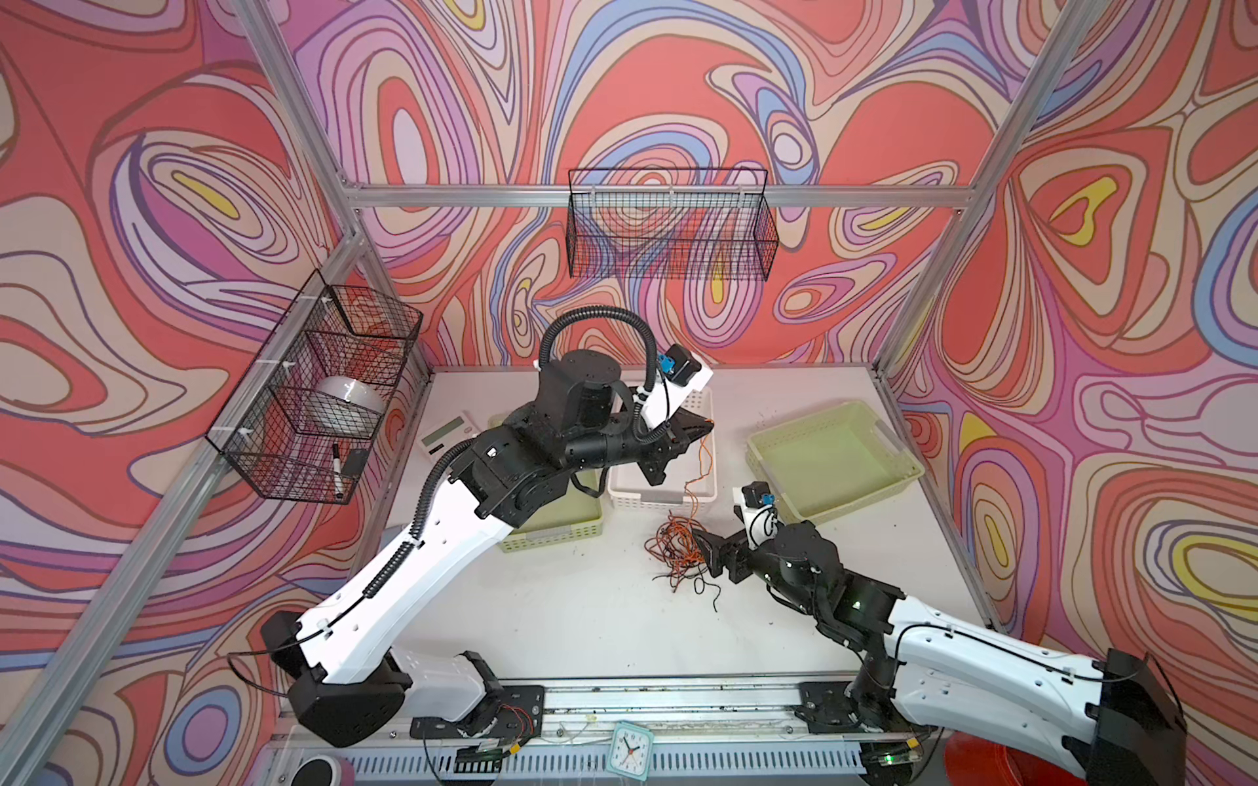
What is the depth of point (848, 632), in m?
0.570
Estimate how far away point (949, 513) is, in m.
1.029
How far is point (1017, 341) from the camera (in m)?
0.844
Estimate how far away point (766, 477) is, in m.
0.950
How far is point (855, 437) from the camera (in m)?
1.102
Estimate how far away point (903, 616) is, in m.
0.553
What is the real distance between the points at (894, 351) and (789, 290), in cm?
34.1
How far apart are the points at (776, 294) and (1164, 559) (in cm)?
78.1
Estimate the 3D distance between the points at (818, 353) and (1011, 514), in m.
0.570
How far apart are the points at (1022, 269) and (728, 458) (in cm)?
62.9
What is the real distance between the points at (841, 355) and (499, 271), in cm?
89.9
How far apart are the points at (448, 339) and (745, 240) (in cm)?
74.7
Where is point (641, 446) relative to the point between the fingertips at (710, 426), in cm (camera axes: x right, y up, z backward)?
-8.5, -1.9, 7.8
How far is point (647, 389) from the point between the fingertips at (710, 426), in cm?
13.5
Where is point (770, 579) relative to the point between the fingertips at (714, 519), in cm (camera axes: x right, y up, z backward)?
5.6, -5.6, 12.4
